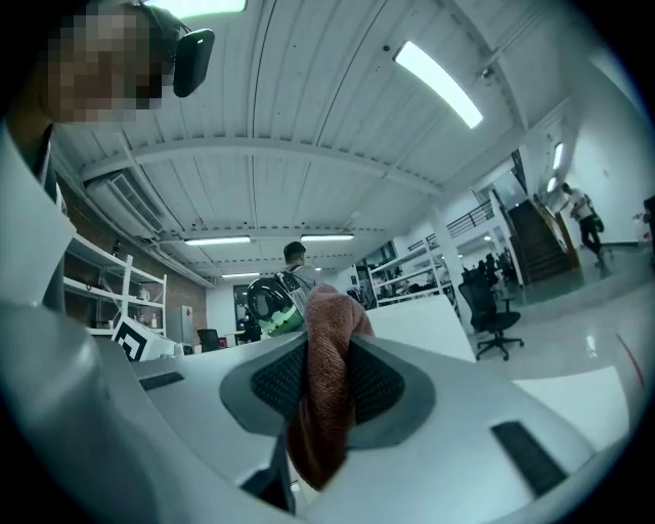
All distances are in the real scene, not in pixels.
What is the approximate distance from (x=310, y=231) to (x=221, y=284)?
4042 mm

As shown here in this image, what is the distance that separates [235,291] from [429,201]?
6291 mm

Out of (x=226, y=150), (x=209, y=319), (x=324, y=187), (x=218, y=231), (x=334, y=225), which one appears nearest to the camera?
(x=226, y=150)

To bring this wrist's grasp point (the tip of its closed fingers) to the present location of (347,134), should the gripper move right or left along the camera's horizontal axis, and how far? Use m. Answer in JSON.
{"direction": "right", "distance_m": 0.234}

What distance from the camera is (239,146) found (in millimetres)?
1259

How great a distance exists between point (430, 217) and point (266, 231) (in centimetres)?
357.4

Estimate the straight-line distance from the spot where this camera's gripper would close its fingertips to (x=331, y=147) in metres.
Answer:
2.143

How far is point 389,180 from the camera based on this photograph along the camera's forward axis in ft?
7.915

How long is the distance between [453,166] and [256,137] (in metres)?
3.143

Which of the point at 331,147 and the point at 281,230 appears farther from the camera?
the point at 281,230

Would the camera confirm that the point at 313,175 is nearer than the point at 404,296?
Yes

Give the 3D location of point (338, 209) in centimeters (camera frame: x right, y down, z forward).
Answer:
(19.9, -98.1, 303.2)

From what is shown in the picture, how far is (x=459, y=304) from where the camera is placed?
91.79 inches

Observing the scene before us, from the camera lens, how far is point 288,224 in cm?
321.3

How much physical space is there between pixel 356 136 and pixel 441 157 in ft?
5.010

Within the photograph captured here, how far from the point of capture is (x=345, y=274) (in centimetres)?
610.9

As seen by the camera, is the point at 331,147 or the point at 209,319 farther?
the point at 209,319

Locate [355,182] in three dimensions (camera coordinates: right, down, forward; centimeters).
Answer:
(45.3, -125.0, 239.7)

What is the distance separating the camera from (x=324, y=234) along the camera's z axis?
10.437 ft

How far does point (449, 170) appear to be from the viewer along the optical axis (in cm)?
217.1

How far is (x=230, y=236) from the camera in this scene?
8.284ft

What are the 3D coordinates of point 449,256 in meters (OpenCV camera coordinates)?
(2.404, -0.027, 2.594)

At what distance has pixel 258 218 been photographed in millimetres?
2809

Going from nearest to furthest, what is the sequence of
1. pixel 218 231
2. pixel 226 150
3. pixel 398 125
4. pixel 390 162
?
1. pixel 226 150
2. pixel 398 125
3. pixel 390 162
4. pixel 218 231

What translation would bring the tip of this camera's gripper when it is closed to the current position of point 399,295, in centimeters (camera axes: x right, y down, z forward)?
(175.3, 86.8, 341.9)

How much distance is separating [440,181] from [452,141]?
3.203ft

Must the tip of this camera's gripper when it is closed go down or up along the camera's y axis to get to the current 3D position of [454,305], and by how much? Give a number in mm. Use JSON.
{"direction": "down", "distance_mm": 867}
